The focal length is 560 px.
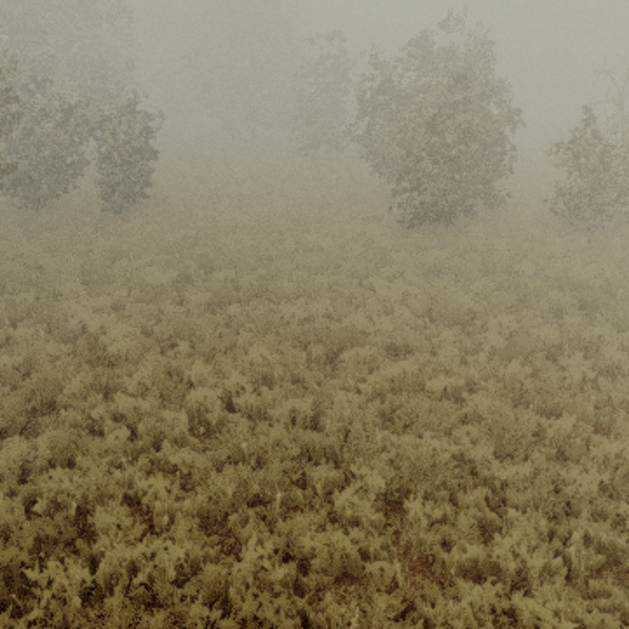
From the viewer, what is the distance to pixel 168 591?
5625 mm

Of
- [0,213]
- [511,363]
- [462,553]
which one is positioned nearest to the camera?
[462,553]

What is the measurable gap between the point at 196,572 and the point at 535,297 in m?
9.83

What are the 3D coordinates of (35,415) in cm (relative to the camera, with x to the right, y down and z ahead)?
(-432, 156, 894)

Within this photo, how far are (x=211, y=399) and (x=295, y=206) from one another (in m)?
15.0

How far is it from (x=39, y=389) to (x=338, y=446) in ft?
16.7

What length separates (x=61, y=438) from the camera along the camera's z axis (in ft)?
24.9

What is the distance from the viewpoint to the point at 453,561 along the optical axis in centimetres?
581

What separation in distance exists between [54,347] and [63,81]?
857 inches

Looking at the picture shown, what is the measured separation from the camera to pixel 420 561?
6.08 m

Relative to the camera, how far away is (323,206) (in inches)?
832

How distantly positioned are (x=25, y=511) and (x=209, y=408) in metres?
2.67

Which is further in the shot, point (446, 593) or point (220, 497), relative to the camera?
point (220, 497)

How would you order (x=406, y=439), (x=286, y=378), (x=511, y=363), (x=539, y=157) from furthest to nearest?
(x=539, y=157) → (x=286, y=378) → (x=511, y=363) → (x=406, y=439)

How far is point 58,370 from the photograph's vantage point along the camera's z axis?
963 centimetres

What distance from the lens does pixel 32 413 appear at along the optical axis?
29.5ft

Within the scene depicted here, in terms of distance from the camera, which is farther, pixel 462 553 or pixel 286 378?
pixel 286 378

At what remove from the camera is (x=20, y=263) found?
49.7 feet

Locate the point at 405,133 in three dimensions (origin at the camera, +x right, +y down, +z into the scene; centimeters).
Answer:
(295, -586, 1774)

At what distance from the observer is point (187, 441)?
8.05m

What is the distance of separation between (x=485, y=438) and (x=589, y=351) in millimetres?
4039

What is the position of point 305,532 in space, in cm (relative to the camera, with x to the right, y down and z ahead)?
(-8, 233, 603)

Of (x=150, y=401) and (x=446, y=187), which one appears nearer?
(x=150, y=401)
